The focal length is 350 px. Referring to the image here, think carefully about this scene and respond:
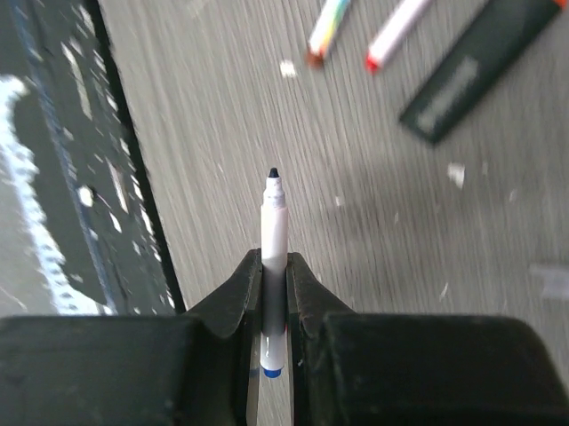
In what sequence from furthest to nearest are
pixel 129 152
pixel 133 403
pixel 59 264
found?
pixel 59 264 → pixel 129 152 → pixel 133 403

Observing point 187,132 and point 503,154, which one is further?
point 187,132

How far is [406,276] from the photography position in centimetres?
19.7

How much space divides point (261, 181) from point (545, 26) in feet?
0.498

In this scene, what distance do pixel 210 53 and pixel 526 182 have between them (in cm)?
18.5

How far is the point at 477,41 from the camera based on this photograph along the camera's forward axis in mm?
149

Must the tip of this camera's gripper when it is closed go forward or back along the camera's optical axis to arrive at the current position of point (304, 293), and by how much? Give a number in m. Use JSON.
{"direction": "back", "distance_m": 0.054}

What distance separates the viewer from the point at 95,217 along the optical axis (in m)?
0.268

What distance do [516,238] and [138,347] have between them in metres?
0.193

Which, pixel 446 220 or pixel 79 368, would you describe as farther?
pixel 446 220

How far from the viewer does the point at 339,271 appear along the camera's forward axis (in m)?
0.210

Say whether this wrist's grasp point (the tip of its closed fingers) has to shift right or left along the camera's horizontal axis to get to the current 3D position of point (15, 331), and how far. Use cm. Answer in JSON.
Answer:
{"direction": "left", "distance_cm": 2.4}

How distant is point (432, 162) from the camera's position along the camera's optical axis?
0.588 feet

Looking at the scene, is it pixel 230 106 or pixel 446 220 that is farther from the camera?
pixel 230 106

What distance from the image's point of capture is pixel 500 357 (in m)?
0.032

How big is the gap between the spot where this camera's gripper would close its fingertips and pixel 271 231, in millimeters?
33

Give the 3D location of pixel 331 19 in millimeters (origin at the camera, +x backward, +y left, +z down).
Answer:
(-172, -26, -98)

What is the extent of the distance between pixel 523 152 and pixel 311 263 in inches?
4.88

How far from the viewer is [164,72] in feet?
0.726

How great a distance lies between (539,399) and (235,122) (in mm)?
203

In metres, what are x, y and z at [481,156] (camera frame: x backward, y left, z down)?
(-0.171, -0.100, -0.030)

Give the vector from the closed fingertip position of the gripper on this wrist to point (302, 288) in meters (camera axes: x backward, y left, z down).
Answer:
(0.050, -0.009, 0.003)

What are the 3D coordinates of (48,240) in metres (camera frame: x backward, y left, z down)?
(-0.292, 0.195, 0.020)

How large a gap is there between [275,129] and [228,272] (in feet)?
0.332

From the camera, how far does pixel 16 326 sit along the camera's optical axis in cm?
3.4

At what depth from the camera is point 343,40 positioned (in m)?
0.181

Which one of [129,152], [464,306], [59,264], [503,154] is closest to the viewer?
[503,154]
